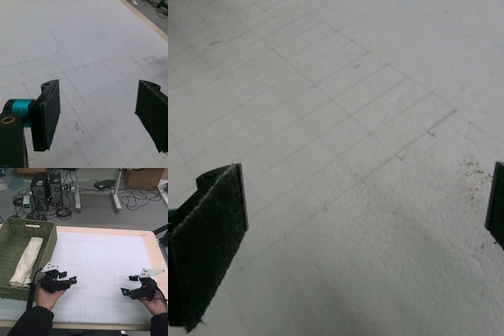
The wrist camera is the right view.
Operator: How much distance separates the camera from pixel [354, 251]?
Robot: 13.6 centimetres.
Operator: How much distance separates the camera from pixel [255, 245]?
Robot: 14.5 centimetres.
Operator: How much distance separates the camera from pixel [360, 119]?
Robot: 18.0 centimetres.
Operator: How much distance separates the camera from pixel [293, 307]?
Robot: 12.7 centimetres.
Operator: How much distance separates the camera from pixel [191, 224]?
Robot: 6.7 centimetres.
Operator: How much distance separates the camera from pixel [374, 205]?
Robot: 14.8 centimetres.
